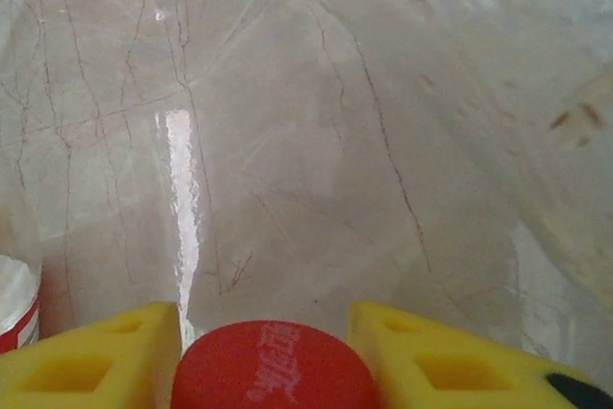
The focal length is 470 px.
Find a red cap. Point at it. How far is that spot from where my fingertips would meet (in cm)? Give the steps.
Where the fingertips would meet: pixel (263, 327), depth ≈ 9.3 cm
Red cap: pixel (259, 378), depth ≈ 6.5 cm
Forward = object depth − fingertip depth = 6.5 − 9.3 = -2.8 cm
Right of the fingertips ≈ -0.1 cm
Down from the fingertips ≈ -0.3 cm
Straight-line distance = √(forward² + right² + down²) = √((-2.8)² + (-0.1)² + (-0.3)²) = 2.8 cm
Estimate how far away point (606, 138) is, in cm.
8.0
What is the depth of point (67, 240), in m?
0.112
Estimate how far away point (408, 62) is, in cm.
8.7
